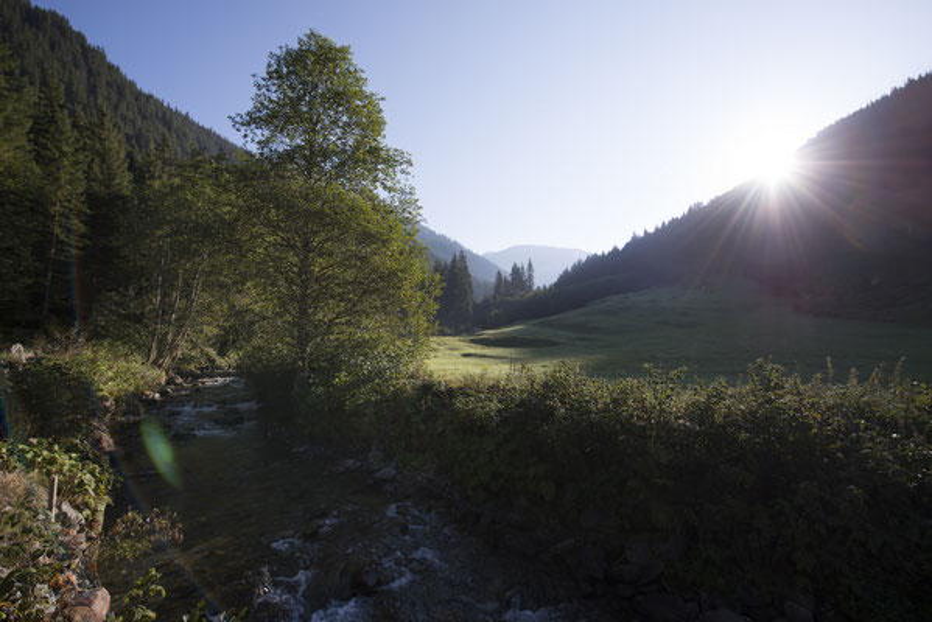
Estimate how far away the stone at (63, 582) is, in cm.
501.6
